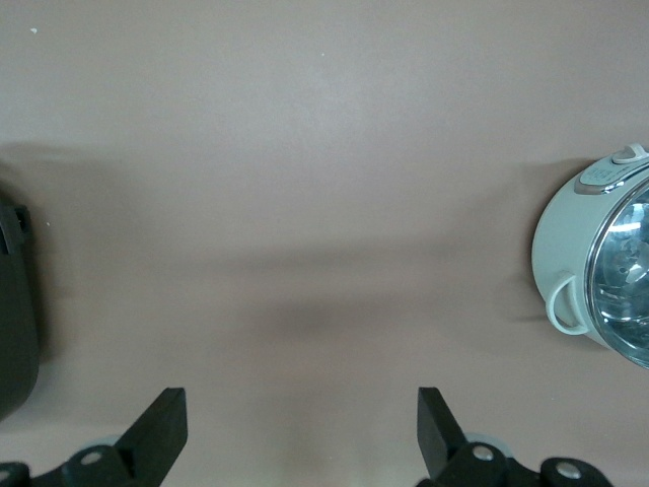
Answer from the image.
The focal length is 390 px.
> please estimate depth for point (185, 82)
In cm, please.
49.2 cm or so.
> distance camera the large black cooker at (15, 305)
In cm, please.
48.8 cm, roughly.
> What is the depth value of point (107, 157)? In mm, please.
It's 510 mm away.
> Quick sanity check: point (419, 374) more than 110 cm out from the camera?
no
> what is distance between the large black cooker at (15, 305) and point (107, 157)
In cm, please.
Around 21.8 cm, point to point.
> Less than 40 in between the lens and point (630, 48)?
yes
